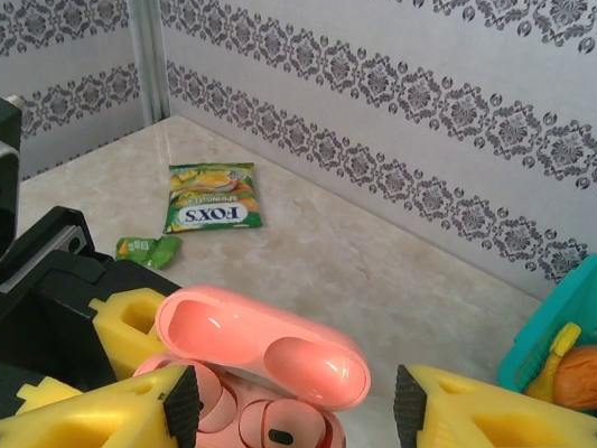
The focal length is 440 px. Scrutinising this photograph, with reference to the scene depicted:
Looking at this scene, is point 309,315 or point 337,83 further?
point 337,83

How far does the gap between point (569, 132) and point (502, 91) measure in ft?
0.273

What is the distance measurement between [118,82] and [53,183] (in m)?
0.236

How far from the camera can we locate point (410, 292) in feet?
1.892

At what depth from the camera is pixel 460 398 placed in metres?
0.073

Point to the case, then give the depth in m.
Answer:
[262,435], 0.114 m

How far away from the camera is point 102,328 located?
130 millimetres

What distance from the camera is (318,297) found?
0.560 m

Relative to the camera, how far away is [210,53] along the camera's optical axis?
2.438ft

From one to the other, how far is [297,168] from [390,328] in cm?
32.9

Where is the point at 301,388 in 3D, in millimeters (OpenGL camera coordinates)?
(1, -45, -120)

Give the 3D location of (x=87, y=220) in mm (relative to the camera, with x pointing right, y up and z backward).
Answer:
(-303, 6, -630)

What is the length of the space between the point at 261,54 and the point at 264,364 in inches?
25.00

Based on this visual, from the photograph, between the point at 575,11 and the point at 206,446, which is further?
the point at 575,11

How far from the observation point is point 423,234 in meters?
0.654

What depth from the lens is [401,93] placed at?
567 mm

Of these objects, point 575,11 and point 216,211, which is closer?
point 575,11

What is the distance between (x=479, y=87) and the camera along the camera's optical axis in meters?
0.503
